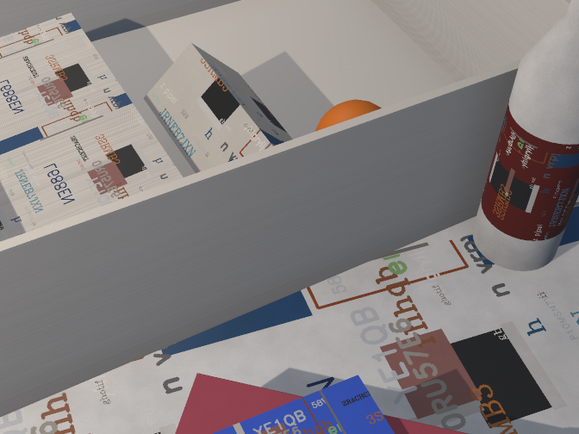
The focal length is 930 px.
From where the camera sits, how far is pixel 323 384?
0.72 metres

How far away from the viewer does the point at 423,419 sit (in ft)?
2.29

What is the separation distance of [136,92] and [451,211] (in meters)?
0.34

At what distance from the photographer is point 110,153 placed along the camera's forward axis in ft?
2.54

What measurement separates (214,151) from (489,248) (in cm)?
25.2

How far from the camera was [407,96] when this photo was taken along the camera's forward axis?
0.95m

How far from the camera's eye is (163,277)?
0.67 meters

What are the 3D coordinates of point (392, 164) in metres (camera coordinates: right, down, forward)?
(0.080, -0.041, 0.723)

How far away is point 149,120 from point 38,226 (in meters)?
0.22

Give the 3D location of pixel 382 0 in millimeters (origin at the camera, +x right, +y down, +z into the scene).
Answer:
(106, -245, 1046)

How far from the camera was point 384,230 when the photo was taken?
0.78m

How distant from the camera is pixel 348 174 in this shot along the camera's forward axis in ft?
2.30

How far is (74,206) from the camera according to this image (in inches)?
29.12

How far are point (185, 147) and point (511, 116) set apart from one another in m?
0.28

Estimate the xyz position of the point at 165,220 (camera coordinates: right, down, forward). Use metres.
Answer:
(-0.084, 0.002, 0.631)

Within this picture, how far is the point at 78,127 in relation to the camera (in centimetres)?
79.8

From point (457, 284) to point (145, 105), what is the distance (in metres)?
0.36

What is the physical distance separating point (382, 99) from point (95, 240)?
1.403ft
